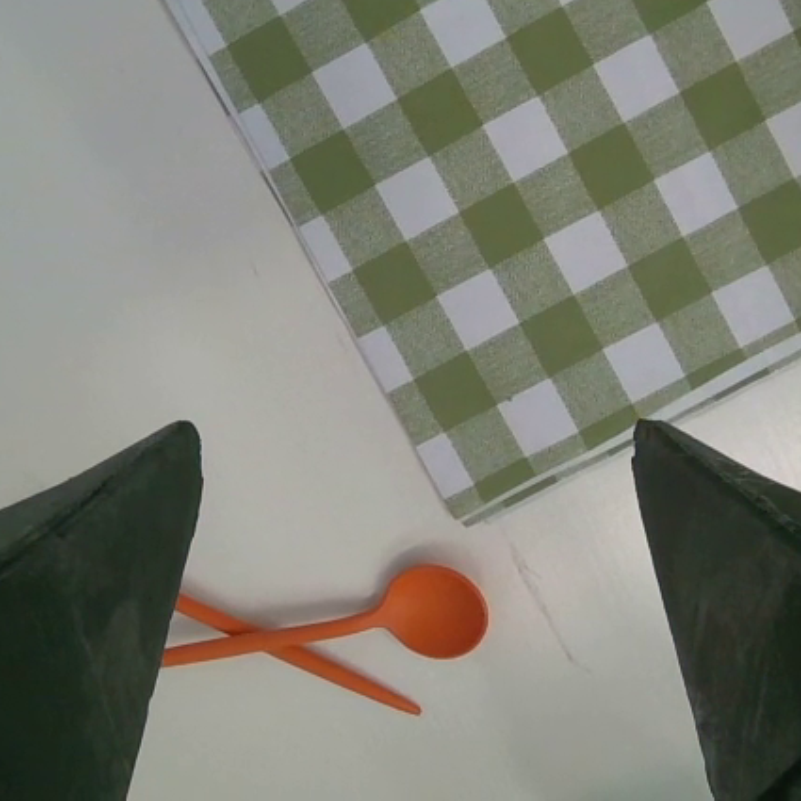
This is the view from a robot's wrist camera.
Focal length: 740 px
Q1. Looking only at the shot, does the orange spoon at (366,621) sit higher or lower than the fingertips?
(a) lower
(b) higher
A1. (a)

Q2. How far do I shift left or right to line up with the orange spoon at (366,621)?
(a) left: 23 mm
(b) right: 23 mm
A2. (a)

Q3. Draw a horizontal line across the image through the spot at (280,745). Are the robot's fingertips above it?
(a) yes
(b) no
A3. (a)

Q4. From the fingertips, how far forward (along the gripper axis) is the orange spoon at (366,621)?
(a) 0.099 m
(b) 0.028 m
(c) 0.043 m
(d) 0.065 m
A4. (b)

